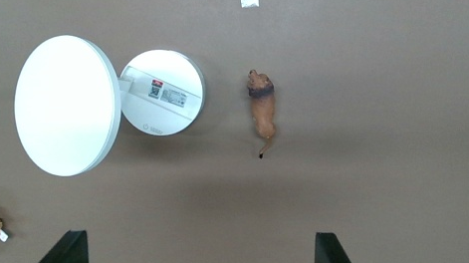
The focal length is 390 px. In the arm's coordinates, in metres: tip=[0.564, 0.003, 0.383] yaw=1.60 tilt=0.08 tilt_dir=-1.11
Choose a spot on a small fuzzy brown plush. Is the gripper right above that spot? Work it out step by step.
Small fuzzy brown plush: at (260, 86)
Spot straight below the gripper: (239, 105)
Gap right in the picture ≈ 0.029 m
Gap up in the picture ≈ 0.034 m
Picture right, in the arm's axes = (cos(yaw), sin(yaw)) = (cos(1.60), sin(1.60)) = (-0.029, 1.000)
Picture up, in the arm's axes = (-sin(yaw), cos(yaw)) = (-1.000, -0.029)
Move = gap right × picture right + gap up × picture up = 0.029 × (-0.029, 1.000) + 0.034 × (-1.000, -0.029) = (-0.035, 0.028) m
New position = tip + move = (0.564, 0.003) + (-0.035, 0.028) = (0.529, 0.031) m
Distance to move = √((-0.035)² + 0.028²) = 0.045 m
Lined up (within 0.02 m)? 0.045 ≥ 0.02, so no
